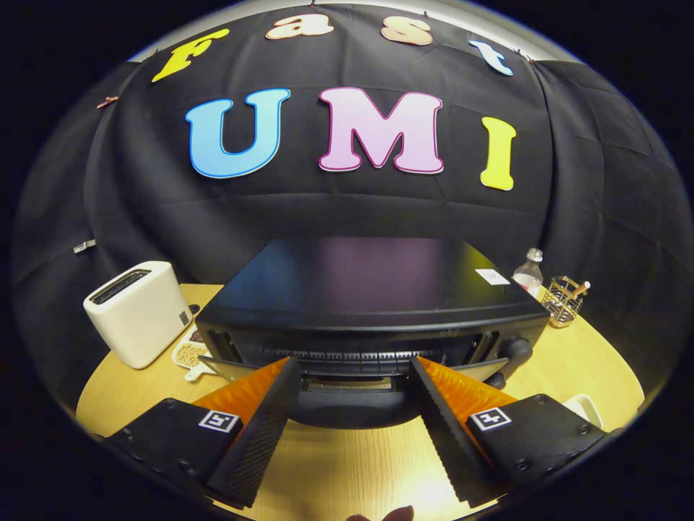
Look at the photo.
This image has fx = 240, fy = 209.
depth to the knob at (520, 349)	7 inches
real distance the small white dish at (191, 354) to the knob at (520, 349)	19 inches
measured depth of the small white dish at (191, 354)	13 inches
